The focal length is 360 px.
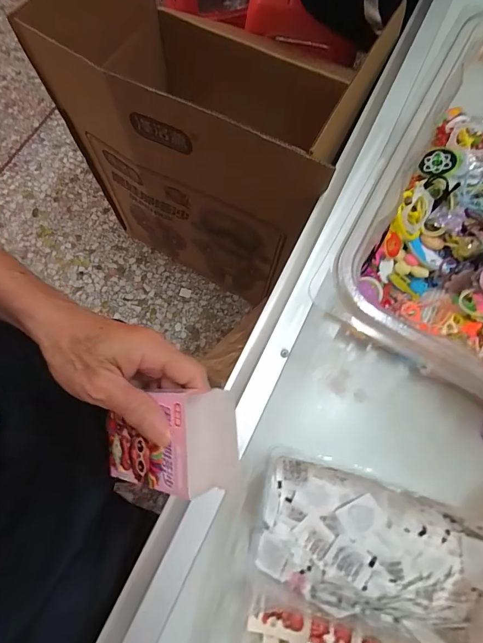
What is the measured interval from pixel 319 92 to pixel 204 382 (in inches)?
29.29

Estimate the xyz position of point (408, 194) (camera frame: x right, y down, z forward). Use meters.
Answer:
(0.173, -0.135, 0.378)

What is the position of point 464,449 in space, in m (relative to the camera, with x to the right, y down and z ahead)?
(0.199, 0.112, 0.356)

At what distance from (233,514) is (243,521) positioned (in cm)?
1.1

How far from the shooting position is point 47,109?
1205 mm

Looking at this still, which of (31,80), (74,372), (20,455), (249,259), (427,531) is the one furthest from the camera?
(31,80)

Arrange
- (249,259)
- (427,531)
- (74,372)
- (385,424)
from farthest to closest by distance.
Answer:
(249,259) > (385,424) > (427,531) > (74,372)

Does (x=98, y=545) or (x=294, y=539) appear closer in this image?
(x=294, y=539)

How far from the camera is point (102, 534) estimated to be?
41.0 centimetres

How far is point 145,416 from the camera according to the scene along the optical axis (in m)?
0.256

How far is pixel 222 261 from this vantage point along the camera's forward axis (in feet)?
2.931

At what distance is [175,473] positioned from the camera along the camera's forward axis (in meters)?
0.256

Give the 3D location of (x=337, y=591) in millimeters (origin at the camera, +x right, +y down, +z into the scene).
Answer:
(71, 201, 304)

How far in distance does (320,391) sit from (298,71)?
0.683 metres

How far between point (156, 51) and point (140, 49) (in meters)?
0.039

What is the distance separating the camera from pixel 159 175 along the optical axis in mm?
654

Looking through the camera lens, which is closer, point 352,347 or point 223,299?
point 352,347

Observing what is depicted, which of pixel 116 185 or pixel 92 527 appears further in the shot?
pixel 116 185

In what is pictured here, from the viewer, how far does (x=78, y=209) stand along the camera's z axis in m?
1.133

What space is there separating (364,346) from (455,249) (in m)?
0.139

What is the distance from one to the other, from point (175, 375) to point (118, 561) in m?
0.268

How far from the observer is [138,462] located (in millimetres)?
278

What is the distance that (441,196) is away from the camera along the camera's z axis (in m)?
0.385
